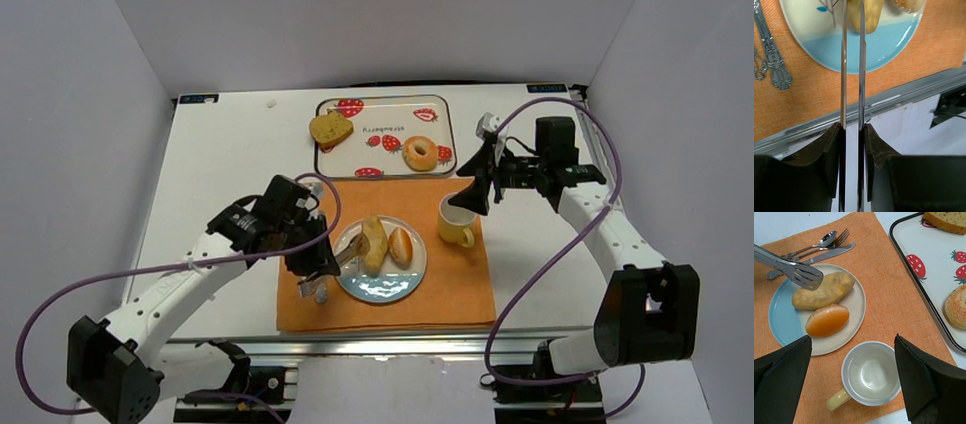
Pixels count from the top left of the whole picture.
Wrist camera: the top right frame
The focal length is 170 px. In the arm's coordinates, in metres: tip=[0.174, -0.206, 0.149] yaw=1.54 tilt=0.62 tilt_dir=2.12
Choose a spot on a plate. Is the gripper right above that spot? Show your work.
Plate: at (871, 48)
Spot straight below the gripper: (809, 77)
Gap right in the image ≈ 0.099 m
Gap up in the image ≈ 0.030 m
Image right, in the arm's axes = (cos(yaw), sin(yaw)) = (cos(1.54), sin(1.54)) = (0.031, 1.000)
Image up, in the arm's axes = (-sin(yaw), cos(yaw)) = (-1.000, 0.031)
Move = gap right × image right + gap up × image up = 0.099 × (0.031, 1.000) + 0.030 × (-1.000, 0.031) = (-0.027, 0.100) m
Goal = tip + move = (0.174, -0.206) + (-0.027, 0.100) = (0.147, -0.106) m
Distance to move = √((-0.027)² + 0.100²) = 0.104 m
Lined up (within 0.02 m)? 0.104 ≥ 0.02, so no
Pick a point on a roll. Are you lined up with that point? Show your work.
Roll: at (871, 13)
Spot straight below the gripper: (809, 77)
Gap right in the image ≈ 0.071 m
Gap up in the image ≈ 0.080 m
Image right, in the arm's axes = (cos(yaw), sin(yaw)) = (cos(1.54), sin(1.54)) = (0.031, 1.000)
Image up, in the arm's axes = (-sin(yaw), cos(yaw)) = (-1.000, 0.031)
Move = gap right × image right + gap up × image up = 0.071 × (0.031, 1.000) + 0.080 × (-1.000, 0.031) = (-0.078, 0.073) m
Goal = tip + move = (0.174, -0.206) + (-0.078, 0.073) = (0.096, -0.133) m
Distance to move = √((-0.078)² + 0.073²) = 0.107 m
Lined up (within 0.02 m)? 0.107 ≥ 0.02, so no
